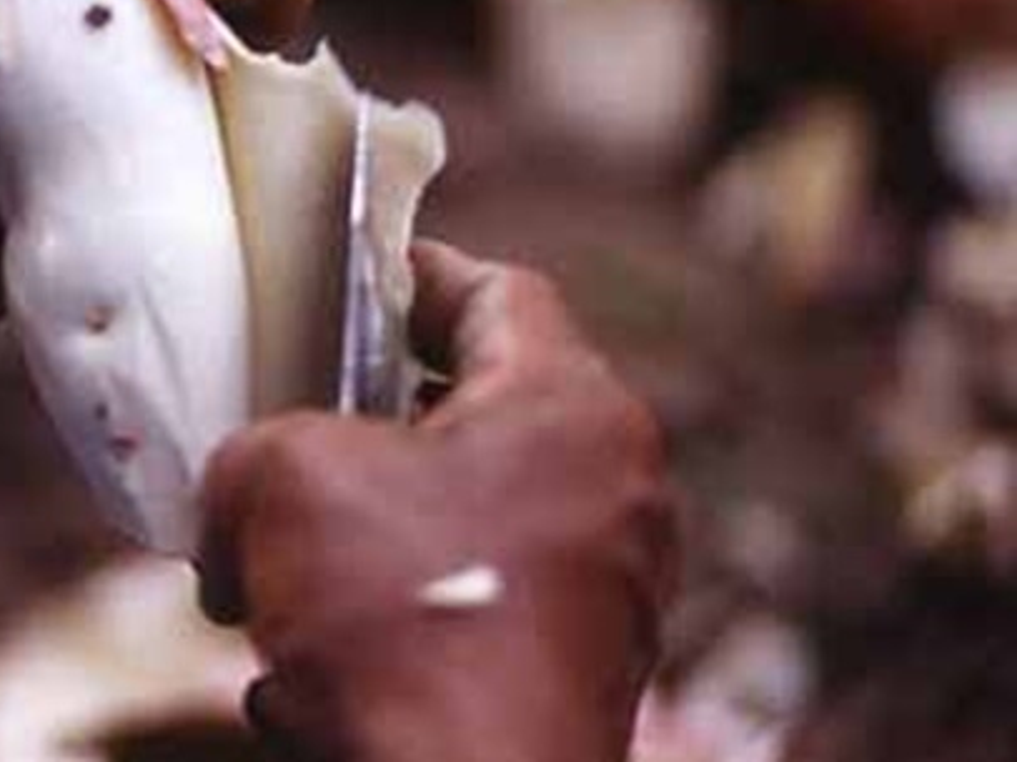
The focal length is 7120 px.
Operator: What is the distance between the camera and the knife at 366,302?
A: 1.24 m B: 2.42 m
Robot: A
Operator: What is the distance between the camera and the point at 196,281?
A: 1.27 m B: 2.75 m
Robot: A
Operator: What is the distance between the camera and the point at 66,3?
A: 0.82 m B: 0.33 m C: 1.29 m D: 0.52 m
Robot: C
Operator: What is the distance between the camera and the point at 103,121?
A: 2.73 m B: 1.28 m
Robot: B
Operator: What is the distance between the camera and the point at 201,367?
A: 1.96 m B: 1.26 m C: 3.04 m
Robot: B
